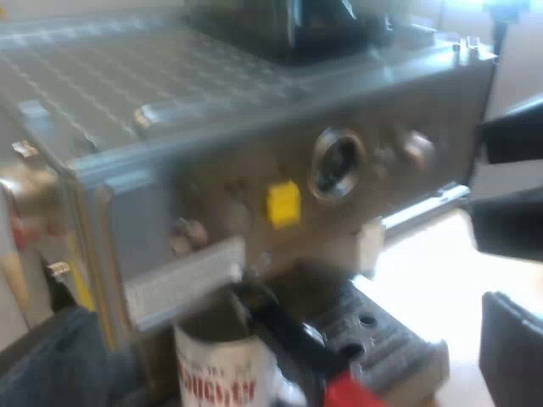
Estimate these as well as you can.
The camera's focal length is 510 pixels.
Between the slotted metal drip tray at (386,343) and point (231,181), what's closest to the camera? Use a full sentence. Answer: In the comparison between the slotted metal drip tray at (386,343) and point (231,181), the closer to the camera is point (231,181).
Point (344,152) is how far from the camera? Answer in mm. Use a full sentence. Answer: Along the camera's viewing axis, point (344,152) is 303 mm out.
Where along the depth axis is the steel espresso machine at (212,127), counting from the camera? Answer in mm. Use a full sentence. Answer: Looking through the camera, the steel espresso machine at (212,127) is about 245 mm away.
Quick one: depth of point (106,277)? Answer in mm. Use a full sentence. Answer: The picture puts point (106,277) at a depth of 239 mm.
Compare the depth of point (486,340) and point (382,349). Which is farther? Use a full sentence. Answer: In terms of distance to the camera, between point (486,340) and point (382,349) the larger belongs to point (382,349).
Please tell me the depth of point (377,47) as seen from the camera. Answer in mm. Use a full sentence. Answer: The camera is separated from point (377,47) by 340 mm.
